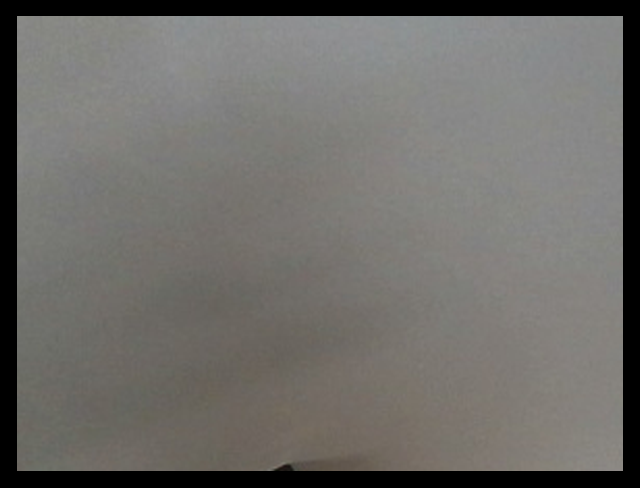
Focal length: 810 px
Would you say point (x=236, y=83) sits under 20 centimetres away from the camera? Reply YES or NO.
NO

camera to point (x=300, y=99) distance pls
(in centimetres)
46.4

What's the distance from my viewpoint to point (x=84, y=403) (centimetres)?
51.6

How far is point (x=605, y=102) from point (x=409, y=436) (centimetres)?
24.1

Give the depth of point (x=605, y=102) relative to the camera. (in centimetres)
46.3

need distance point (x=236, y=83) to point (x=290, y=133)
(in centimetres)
4.1

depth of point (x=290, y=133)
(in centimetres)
46.9

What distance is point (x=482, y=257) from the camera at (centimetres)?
48.9

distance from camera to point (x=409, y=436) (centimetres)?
52.3

